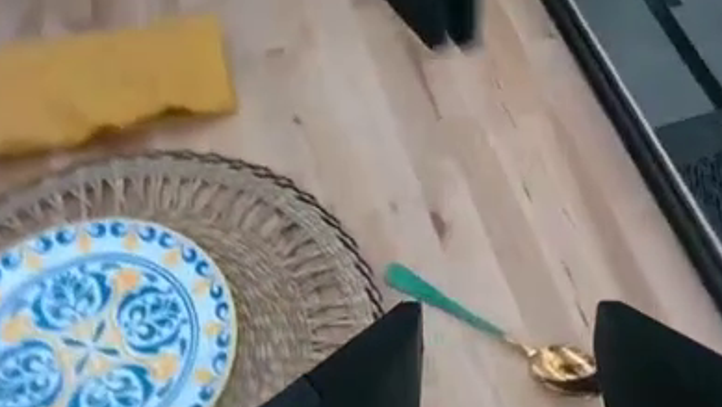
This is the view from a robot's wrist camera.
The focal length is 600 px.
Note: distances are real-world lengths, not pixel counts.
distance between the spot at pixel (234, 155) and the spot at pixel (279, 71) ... 11.3 centimetres.
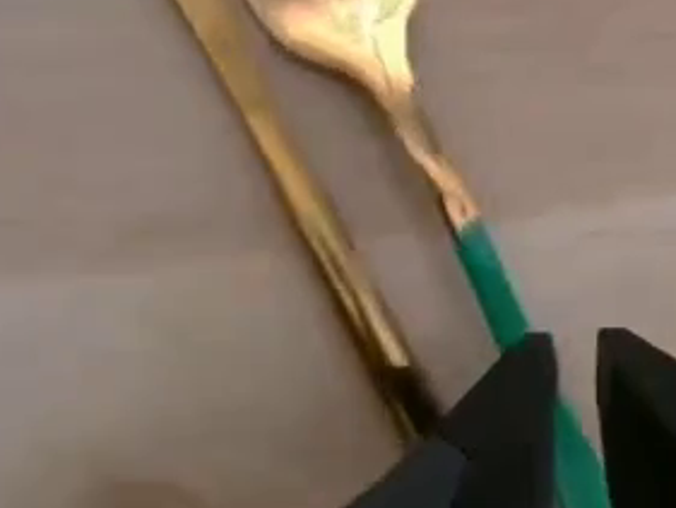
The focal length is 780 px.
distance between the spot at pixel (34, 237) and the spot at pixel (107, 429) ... 2.8 centimetres.
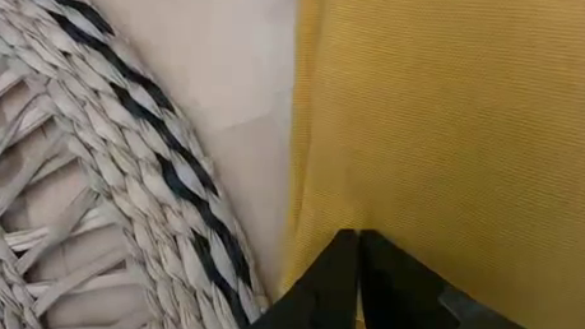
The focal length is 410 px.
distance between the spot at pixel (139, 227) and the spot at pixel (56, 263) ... 2.7 centimetres.
